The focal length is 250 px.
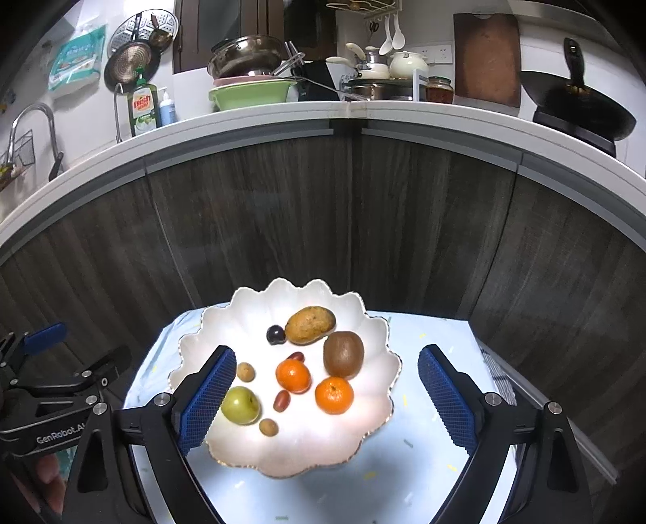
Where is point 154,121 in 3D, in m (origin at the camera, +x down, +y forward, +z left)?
(-0.521, 0.554, 0.575)

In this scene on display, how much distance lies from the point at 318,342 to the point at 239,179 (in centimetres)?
34.0

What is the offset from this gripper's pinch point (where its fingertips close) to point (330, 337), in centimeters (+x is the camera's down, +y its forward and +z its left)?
(4.1, 18.4, -0.3)

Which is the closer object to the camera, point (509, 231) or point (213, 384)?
point (213, 384)

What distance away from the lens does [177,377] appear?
0.830 feet

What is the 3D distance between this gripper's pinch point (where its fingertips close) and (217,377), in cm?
6.1

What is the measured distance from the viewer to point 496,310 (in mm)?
352

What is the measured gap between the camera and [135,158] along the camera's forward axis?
28.7 cm

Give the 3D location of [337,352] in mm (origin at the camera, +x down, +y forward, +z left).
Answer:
(92, 297, -13)

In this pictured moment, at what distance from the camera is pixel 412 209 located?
450 mm

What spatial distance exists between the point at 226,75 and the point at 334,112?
447mm

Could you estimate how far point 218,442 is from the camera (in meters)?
0.211

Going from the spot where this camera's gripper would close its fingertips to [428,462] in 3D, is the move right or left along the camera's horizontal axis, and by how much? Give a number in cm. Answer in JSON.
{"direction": "right", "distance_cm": 12.0}

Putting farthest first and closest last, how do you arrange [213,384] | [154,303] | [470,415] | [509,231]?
1. [154,303]
2. [509,231]
3. [213,384]
4. [470,415]

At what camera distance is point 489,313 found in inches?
14.40

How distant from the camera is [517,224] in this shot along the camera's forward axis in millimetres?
273

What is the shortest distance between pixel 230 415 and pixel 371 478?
0.587 feet

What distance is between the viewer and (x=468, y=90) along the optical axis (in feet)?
1.938

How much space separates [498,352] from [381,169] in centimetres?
43.4

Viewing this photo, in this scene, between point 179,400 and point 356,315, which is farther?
point 356,315

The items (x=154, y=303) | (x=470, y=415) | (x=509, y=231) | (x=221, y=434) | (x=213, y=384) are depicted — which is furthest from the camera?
(x=154, y=303)

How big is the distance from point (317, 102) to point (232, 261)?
1.270 feet

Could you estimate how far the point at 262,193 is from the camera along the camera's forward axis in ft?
1.577

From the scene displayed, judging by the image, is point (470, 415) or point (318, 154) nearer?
point (470, 415)

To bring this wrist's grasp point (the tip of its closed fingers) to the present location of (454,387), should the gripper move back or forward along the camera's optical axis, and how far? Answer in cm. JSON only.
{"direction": "back", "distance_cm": 5.4}

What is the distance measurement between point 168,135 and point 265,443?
18.87 inches

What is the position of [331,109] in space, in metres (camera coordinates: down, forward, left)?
(-0.352, 0.432, -0.009)
